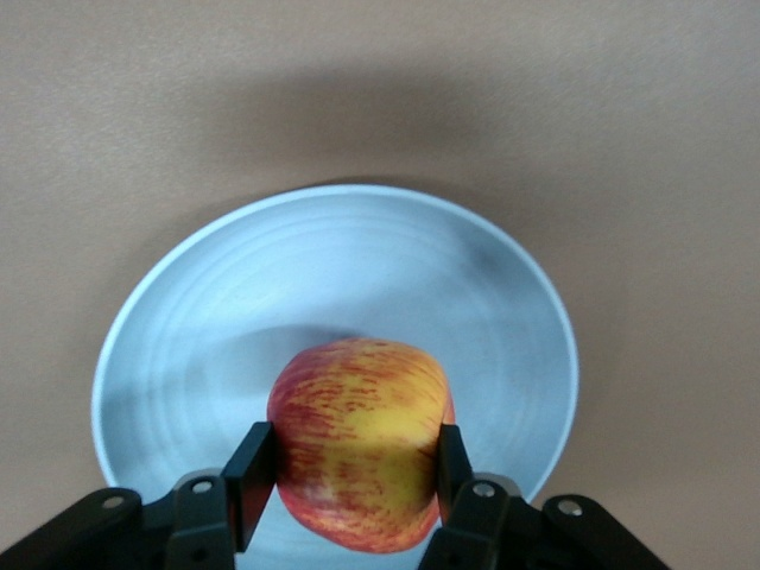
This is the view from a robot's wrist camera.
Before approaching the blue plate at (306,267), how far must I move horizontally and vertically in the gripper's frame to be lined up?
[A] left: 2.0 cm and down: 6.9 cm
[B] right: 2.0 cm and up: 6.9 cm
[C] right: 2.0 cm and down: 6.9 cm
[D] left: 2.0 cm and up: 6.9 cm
[D] left: 2.0 cm and up: 6.9 cm
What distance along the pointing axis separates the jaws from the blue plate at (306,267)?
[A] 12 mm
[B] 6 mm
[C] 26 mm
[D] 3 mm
[C] 26 mm
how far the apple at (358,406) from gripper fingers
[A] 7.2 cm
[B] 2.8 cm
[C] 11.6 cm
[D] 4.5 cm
[D] 4.5 cm
